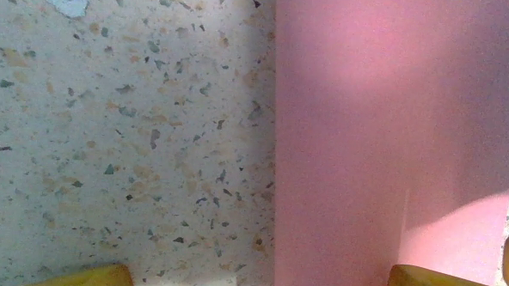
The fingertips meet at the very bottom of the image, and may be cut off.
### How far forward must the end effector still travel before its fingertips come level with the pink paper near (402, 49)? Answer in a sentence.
For the fingertips to be even with the pink paper near (402, 49), the arm must advance 28 mm.

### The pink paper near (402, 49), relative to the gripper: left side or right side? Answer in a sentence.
To line up with the pink paper near (402, 49), the gripper must shift right.

